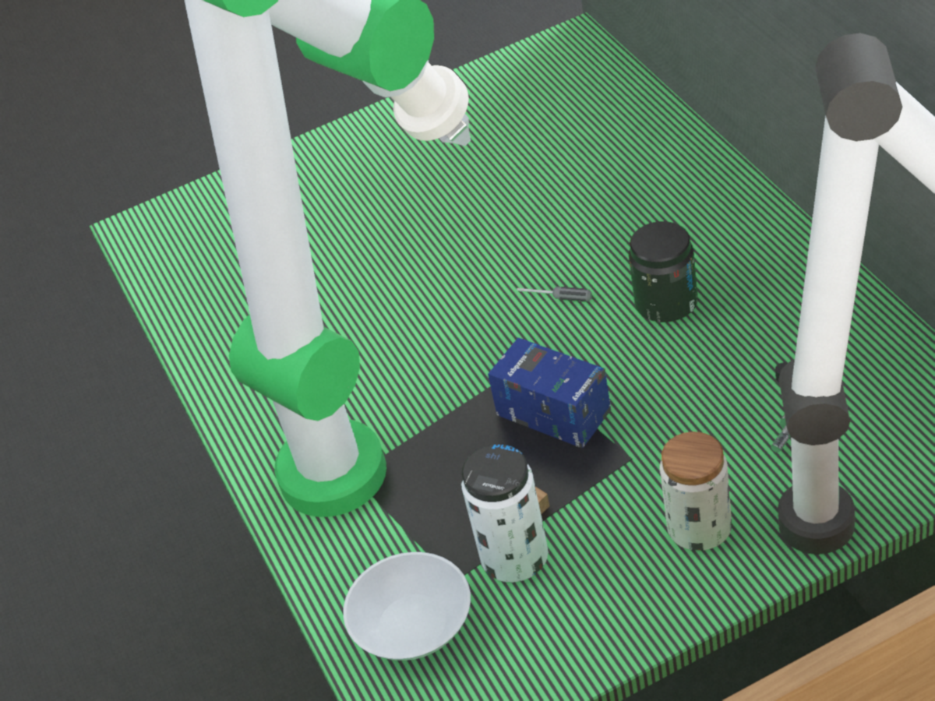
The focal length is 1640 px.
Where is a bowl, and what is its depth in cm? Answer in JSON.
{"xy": [407, 606], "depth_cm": 175.2}
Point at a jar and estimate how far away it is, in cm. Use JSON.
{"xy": [504, 512], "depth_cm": 166.6}
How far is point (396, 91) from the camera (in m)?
1.697
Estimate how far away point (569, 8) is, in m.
3.743
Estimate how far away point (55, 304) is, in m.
3.306
